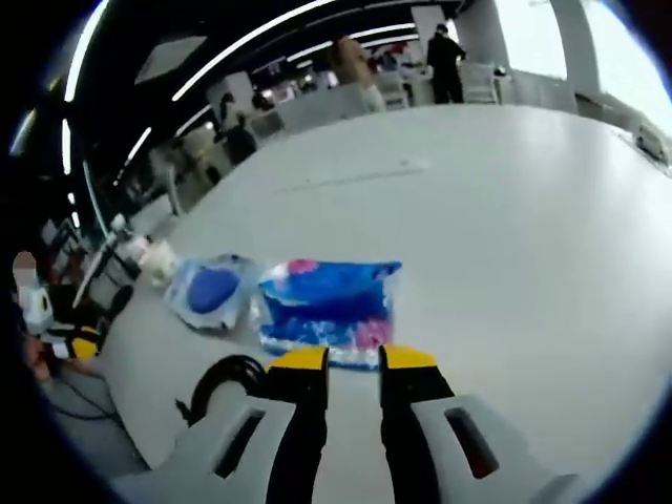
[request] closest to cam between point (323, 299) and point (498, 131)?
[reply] Point (323, 299).
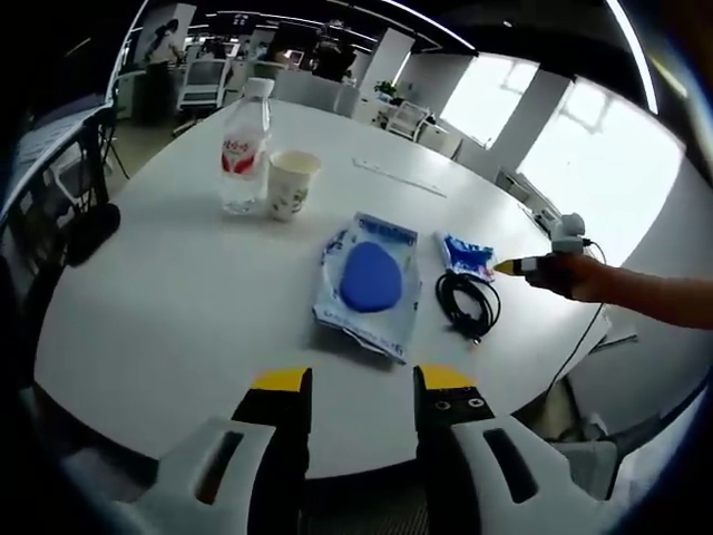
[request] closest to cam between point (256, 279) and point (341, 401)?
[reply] Point (341, 401).
